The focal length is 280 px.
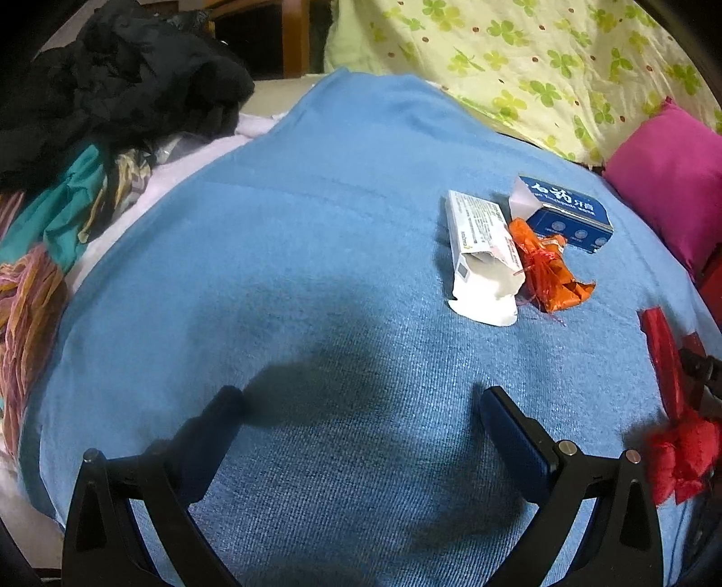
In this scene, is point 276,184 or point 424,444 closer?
point 424,444

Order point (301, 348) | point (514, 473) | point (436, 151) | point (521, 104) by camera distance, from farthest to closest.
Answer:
point (521, 104) > point (436, 151) > point (301, 348) > point (514, 473)

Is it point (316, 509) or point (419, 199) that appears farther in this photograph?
point (419, 199)

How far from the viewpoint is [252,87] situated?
0.425 metres

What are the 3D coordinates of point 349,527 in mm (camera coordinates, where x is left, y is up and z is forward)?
(4, -79, 77)

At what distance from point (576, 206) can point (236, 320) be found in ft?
0.838

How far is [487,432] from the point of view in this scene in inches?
3.75

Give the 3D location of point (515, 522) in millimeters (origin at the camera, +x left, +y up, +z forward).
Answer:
(-62, -86, 72)

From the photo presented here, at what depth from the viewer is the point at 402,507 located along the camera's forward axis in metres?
0.082

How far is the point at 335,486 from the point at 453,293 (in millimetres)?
109

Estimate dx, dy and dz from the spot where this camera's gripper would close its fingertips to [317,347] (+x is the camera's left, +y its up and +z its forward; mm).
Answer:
(19, 17, -8)

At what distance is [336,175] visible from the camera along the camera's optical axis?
23.2 centimetres

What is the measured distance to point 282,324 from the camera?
0.129 meters

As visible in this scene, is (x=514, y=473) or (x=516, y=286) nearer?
(x=514, y=473)

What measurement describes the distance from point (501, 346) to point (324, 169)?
22.0 cm

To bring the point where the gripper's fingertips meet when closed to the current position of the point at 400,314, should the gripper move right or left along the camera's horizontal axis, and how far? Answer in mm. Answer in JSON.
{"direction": "right", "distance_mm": 20}

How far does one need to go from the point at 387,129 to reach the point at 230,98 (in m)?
0.324

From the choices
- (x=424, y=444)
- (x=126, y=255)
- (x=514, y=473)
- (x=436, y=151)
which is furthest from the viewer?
(x=436, y=151)

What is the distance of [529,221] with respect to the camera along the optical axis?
0.178 meters

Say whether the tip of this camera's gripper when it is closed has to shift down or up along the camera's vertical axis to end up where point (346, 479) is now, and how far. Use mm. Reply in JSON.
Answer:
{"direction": "down", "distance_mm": 29}

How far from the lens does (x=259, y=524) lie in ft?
0.242

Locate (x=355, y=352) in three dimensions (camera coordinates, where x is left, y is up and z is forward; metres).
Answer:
(0.002, -0.020, 0.122)

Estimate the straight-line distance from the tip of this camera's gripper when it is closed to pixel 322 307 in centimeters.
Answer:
4.0

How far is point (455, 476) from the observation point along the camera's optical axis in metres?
0.089

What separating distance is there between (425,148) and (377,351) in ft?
0.961

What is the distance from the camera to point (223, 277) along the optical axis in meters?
0.148

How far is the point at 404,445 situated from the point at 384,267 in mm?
96
